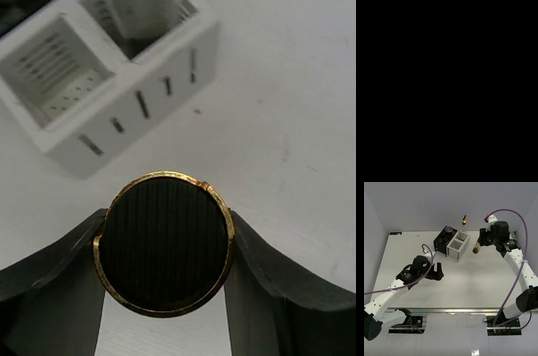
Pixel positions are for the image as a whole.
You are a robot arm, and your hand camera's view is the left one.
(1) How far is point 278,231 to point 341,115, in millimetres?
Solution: The segment joining point 278,231 and point 341,115 has a length of 155 millimetres.
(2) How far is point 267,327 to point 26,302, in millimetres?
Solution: The segment joining point 267,327 and point 26,302 has a length of 42 millimetres.
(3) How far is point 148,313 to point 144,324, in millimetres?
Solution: The segment joining point 148,313 and point 144,324 has a length of 315 millimetres.
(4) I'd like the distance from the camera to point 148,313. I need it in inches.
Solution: In this image, the depth of point 148,313 is roughly 4.5 inches.
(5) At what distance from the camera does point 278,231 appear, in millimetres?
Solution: Point 278,231 lies at roughly 418 millimetres from the camera.
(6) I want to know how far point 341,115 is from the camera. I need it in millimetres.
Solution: The camera is separated from point 341,115 by 438 millimetres.
